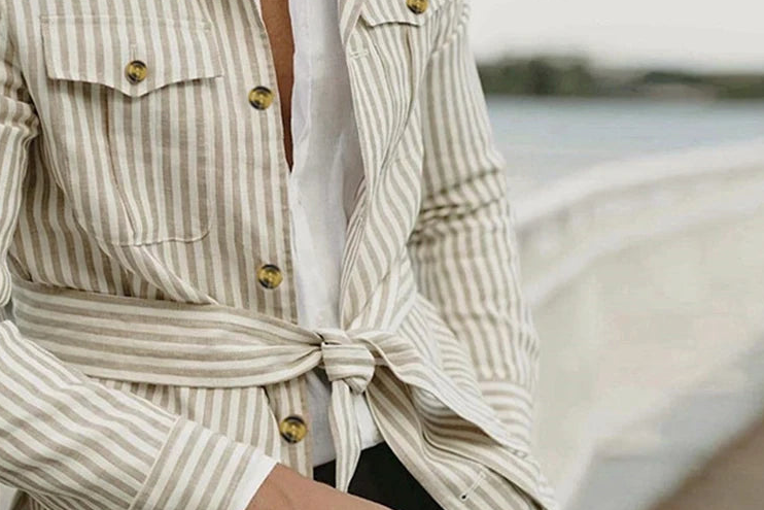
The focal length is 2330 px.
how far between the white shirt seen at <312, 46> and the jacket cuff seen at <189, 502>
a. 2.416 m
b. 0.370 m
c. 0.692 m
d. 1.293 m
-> b
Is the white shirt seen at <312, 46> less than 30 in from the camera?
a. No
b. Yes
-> a
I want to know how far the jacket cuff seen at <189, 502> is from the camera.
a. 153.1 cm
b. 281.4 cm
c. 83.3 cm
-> a
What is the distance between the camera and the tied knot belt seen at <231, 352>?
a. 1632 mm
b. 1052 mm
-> a
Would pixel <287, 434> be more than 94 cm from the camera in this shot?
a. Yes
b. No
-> a
